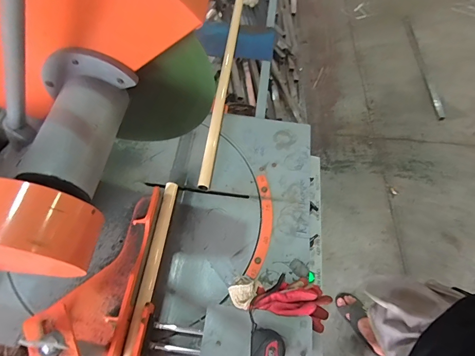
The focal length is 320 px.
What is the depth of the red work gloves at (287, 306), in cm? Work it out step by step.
Edge pixels: (229, 287), (328, 317)
Real size: about 20.4 cm
Size in pixels = sqrt((328 - 229)^2 + (317 - 287)^2) = 103 px
Depth = focal length * real size / size in pixels = 320 * 20.4 / 103 = 63.4 cm
